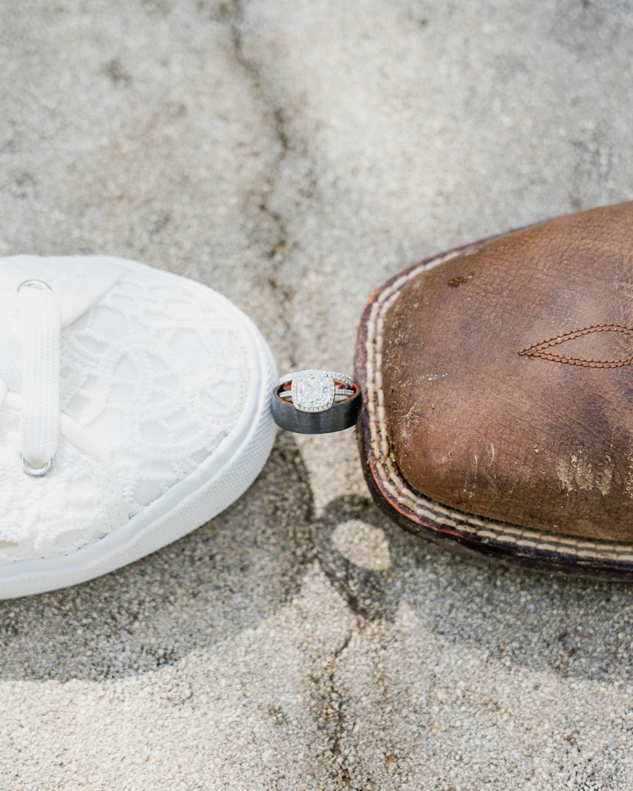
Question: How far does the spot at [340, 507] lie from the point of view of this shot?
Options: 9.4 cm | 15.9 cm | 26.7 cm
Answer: 26.7 cm

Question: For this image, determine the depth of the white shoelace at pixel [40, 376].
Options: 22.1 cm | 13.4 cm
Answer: 22.1 cm

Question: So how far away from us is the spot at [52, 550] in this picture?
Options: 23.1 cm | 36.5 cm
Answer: 23.1 cm

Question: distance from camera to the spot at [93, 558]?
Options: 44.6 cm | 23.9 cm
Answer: 23.9 cm

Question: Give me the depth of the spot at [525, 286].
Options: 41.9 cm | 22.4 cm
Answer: 22.4 cm

